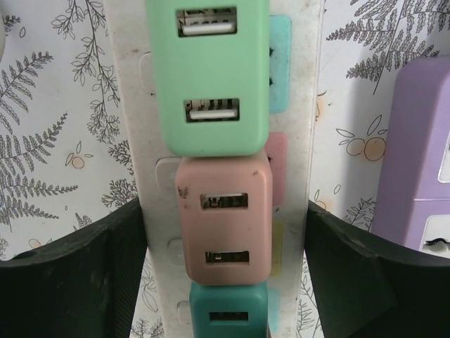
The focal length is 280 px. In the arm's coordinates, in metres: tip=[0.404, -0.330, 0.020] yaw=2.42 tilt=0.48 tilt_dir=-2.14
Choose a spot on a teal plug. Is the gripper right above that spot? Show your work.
Teal plug: pixel (223, 311)
Going straight down, the gripper lands at: (224, 204)
Gap right in the picture ~ 0.005 m
Gap up in the picture ~ -0.006 m
Picture right, in the arm's axes = (cos(yaw), sin(yaw)) = (cos(2.42), sin(2.42)) = (-0.751, 0.661)
Picture up, in the arm's axes = (-sin(yaw), cos(yaw)) = (-0.661, -0.751)
Move = gap right * picture right + gap up * picture up = 0.005 * (-0.751, 0.661) + (-0.006) * (-0.661, -0.751) = (0.000, 0.008) m
Target = tip + move = (0.404, -0.330) + (0.000, 0.008) = (0.404, -0.322) m
Length of the move = sqrt(0.000**2 + 0.008**2) = 0.008 m
Lined up (within 0.02 m)? 0.008 < 0.02, so yes
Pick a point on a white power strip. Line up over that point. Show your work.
White power strip: pixel (155, 165)
Going straight down, the gripper lands at: (224, 204)
Gap right in the picture ~ -0.028 m
Gap up in the picture ~ 0.032 m
Picture right, in the arm's axes = (cos(yaw), sin(yaw)) = (cos(2.42), sin(2.42)) = (-0.751, 0.661)
Picture up, in the arm's axes = (-sin(yaw), cos(yaw)) = (-0.661, -0.751)
Move = gap right * picture right + gap up * picture up = -0.028 * (-0.751, 0.661) + 0.032 * (-0.661, -0.751) = (0.000, -0.043) m
Target = tip + move = (0.404, -0.330) + (0.000, -0.043) = (0.404, -0.373) m
Length of the move = sqrt(0.000**2 + (-0.043)**2) = 0.043 m
Lined up before the move (within 0.02 m)? 0.043 >= 0.02, so no
